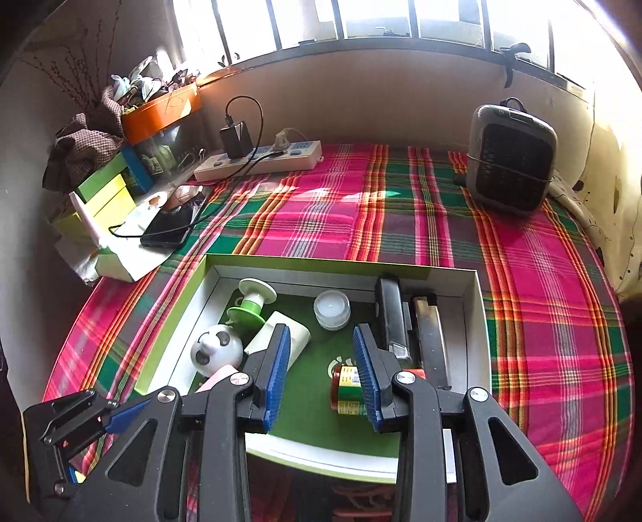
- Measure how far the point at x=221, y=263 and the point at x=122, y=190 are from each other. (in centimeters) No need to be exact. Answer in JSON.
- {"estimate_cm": 45}
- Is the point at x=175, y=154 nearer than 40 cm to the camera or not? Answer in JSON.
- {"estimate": false}
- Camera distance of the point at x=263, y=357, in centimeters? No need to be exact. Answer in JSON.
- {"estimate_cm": 9}
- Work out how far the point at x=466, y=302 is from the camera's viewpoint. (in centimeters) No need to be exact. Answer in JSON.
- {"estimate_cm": 17}
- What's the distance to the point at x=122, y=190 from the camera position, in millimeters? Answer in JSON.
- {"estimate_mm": 416}
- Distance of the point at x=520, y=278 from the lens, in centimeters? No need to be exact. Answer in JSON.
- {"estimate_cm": 19}
